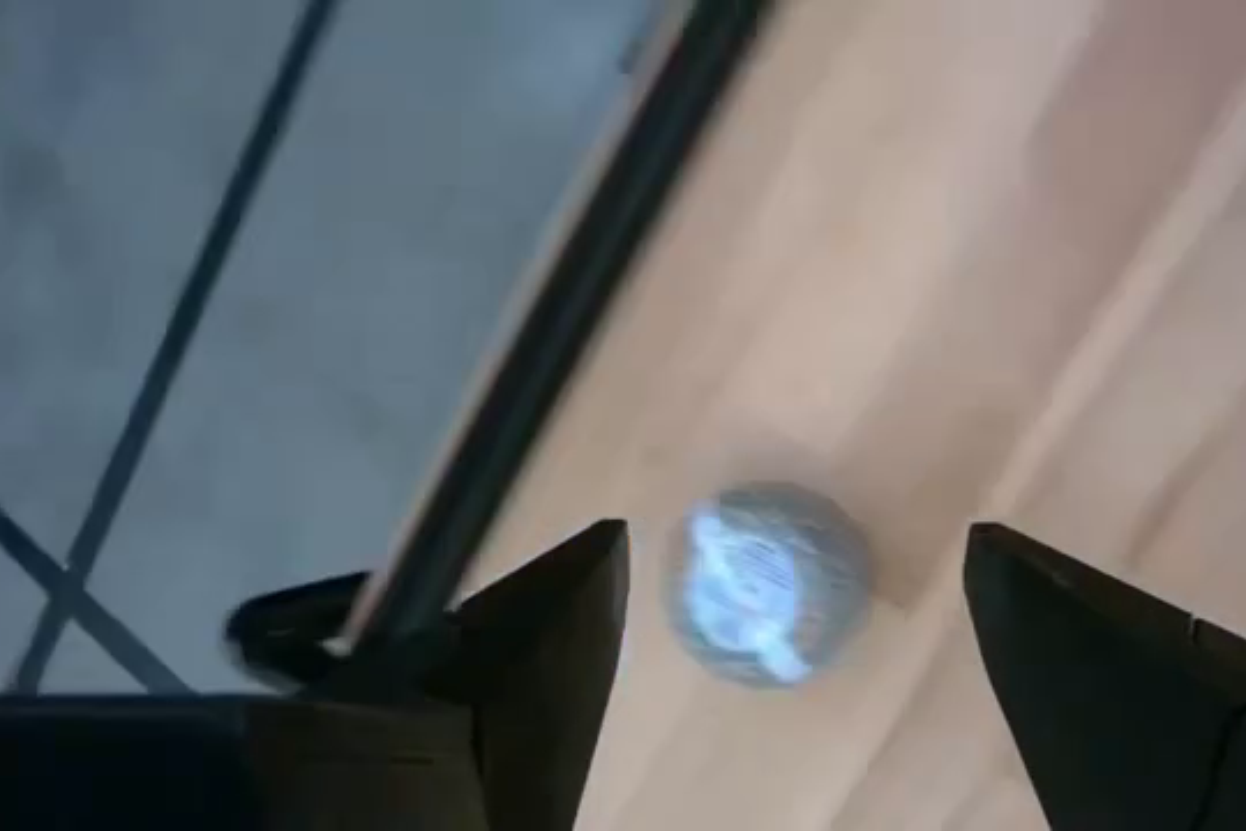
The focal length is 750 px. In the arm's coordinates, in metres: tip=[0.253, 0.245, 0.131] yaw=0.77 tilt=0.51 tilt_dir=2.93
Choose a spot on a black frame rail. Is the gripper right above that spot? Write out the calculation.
Black frame rail: pixel (561, 326)
Spot straight below the gripper: (887, 512)
Error right in the image ≈ -0.109 m
Error up in the image ≈ 0.066 m
Image right, in the arm's axes = (cos(yaw), sin(yaw)) = (cos(0.77), sin(0.77)) = (0.718, 0.696)
Image up, in the arm's axes = (-sin(yaw), cos(yaw)) = (-0.696, 0.718)
Move = error right · image right + error up · image up = -0.109 · (0.718, 0.696) + 0.066 · (-0.696, 0.718) = (-0.124, -0.028) m
New position = tip + move = (0.253, 0.245) + (-0.124, -0.028) = (0.129, 0.217) m
Distance to move = √((-0.124)² + (-0.028)²) = 0.127 m
Lined up (within 0.02 m)? 0.127 ≥ 0.02, so no
